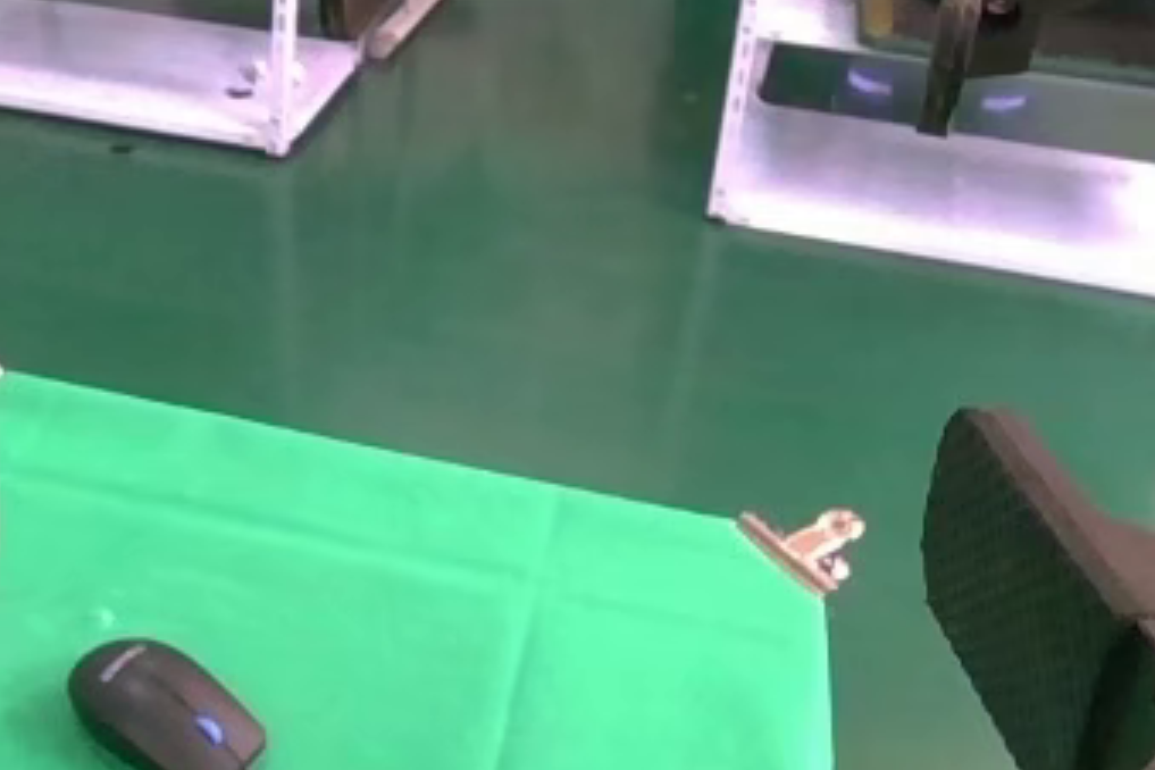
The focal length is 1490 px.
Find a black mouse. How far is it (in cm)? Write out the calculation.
Pixel: (158, 713)
Opposite edges: (124, 758), (204, 669)
Size in pixels = √((204 − 124)² + (758 − 669)²) = 120 px
True size ≈ 5.7 cm
Depth = focal length × true size / size in pixels = 1490 × 5.7 / 120 = 70.8 cm
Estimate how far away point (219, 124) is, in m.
2.587
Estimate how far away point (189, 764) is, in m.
0.710
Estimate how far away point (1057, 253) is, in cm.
230.6
